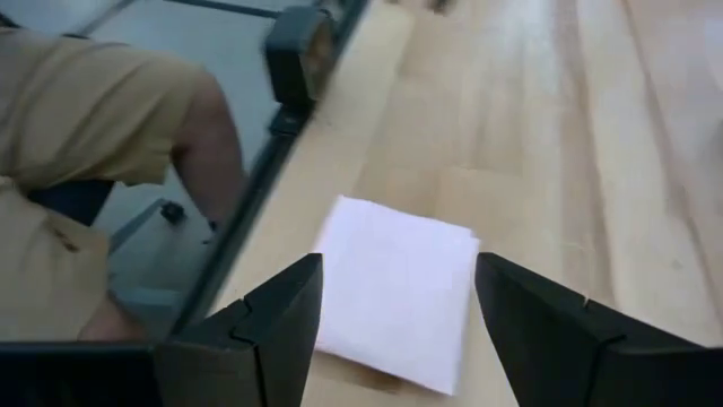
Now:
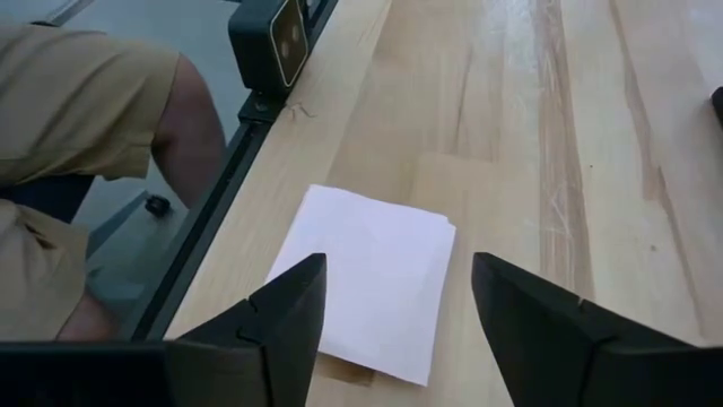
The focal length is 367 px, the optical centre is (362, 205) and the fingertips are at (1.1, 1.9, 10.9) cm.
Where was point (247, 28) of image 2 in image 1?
[283, 45]
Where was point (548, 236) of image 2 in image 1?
[571, 251]
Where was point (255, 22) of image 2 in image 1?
[291, 38]
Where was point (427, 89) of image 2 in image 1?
[450, 106]
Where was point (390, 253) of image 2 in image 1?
[414, 264]
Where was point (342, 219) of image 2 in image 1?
[369, 230]
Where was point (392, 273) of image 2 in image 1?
[416, 283]
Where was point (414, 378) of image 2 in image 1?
[437, 386]
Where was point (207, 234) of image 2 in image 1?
[237, 242]
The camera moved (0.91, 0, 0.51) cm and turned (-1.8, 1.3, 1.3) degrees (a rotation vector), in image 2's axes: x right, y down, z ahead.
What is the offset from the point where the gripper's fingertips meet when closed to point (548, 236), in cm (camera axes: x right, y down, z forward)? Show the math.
In image 1: (571, 251)
Lens distortion: small
Corrected for the turn = (571, 251) rotated by (1.8, -1.3, -1.3) degrees = (560, 234)
Disparity in x = 560 - 548 = 12 px
Pixels from centre = 560 - 362 = 198 px
Depth = (focal length · move right - pixels from centre · move ahead) / disparity = (367 · 0.91 - 198 · 0.51) / 12 = (333.97 - 100.98) / 12 = 232.99 / 12 = 19.4 cm
Right of the camera = (x - centre x) · depth / focal length = (548 - 362) · 19.4 / 367 = 9.8 cm
Down from the camera = (y - centre y) · depth / focal length = (236 - 205) · 19.4 / 367 = 1.6 cm
From the fingertips = (right, down, depth) - fingertips = (9.8, 1.6, 19.4) - (1.1, 1.9, 10.9) = (8.7, -0.3, 8.5) cm
Between the fingers? no
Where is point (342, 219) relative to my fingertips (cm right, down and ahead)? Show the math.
In image 1: (369, 230)
Lens distortion: small
Corrected for the turn = (369, 230) rotated by (1.8, -1.3, -1.3) degrees = (361, 218)
Disparity in x = 361 - 342 = 19 px
Pixels from centre = 361 - 362 = -1 px
Depth = (focal length · move right - pixels from centre · move ahead) / disparity = (367 · 0.91 - (-1) · 0.51) / 19 = (333.97 - (-0.51)) / 19 = 334.48 / 19 = 17.6 cm
Right of the camera = (x - centre x) · depth / focal length = (342 - 362) · 17.6 / 367 = -1.0 cm
Down from the camera = (y - centre y) · depth / focal length = (219 - 205) · 17.6 / 367 = 0.7 cm
From the fingertips = (right, down, depth) - fingertips = (-1.0, 0.7, 17.6) - (1.1, 1.9, 10.9) = (-2.1, -1.2, 6.7) cm
Between the fingers? no
